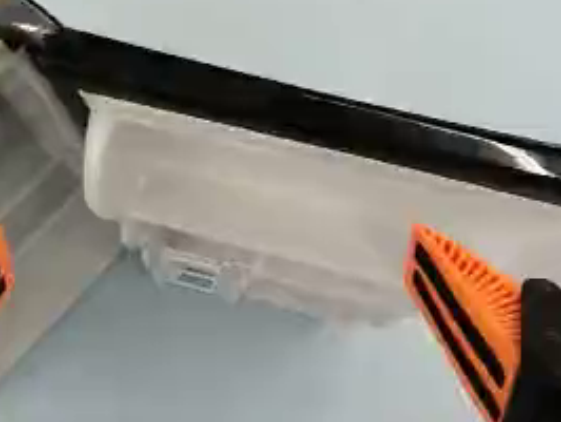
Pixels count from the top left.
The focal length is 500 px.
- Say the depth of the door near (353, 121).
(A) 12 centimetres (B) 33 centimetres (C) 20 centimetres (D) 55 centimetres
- (B)
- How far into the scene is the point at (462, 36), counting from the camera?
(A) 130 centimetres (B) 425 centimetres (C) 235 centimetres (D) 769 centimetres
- (A)
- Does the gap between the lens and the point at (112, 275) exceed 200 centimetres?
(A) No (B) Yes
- (A)
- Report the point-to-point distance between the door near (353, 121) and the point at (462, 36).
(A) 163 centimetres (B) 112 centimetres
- (B)
